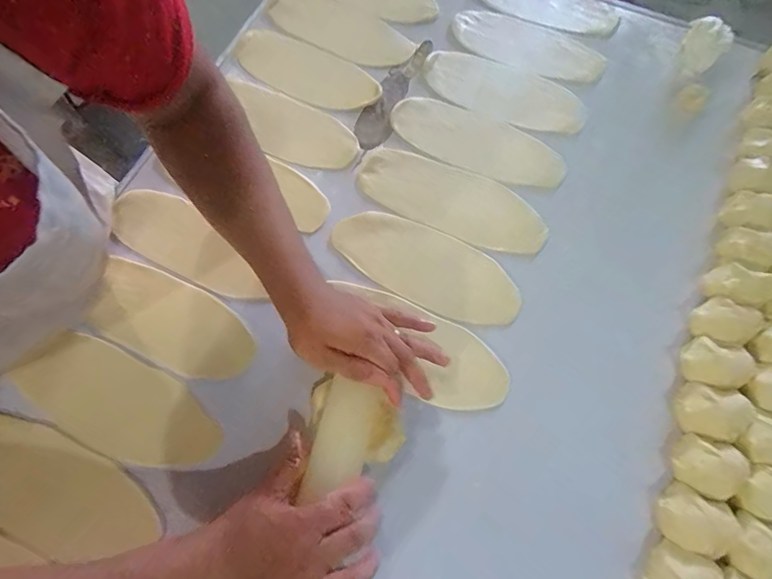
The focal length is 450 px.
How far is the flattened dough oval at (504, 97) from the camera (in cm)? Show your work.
Opposite edges: (423, 67), (585, 120)
Real span ≈ 22.8 cm
Span in the image = sqrt((585 - 423)^2 + (120 - 67)^2) = 170 px
Distance from the camera = focal length * real span / span in the image = 450 * 22.8 / 170 = 60.4 cm
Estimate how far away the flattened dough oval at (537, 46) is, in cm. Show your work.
Opposite edges: (451, 23), (604, 71)
Real span ≈ 22.4 cm
Span in the image = sqrt((604 - 451)^2 + (71 - 23)^2) = 160 px
Distance from the camera = focal length * real span / span in the image = 450 * 22.4 / 160 = 63.0 cm
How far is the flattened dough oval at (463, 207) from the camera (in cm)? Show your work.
Opposite edges: (361, 162), (546, 239)
Real span ≈ 24.2 cm
Span in the image = sqrt((546 - 361)^2 + (239 - 162)^2) = 200 px
Distance from the camera = focal length * real span / span in the image = 450 * 24.2 / 200 = 54.5 cm
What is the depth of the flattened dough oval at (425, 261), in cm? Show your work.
Opposite edges: (336, 224), (517, 315)
Real span ≈ 23.1 cm
Span in the image = sqrt((517 - 336)^2 + (315 - 224)^2) = 203 px
Distance from the camera = focal length * real span / span in the image = 450 * 23.1 / 203 = 51.2 cm
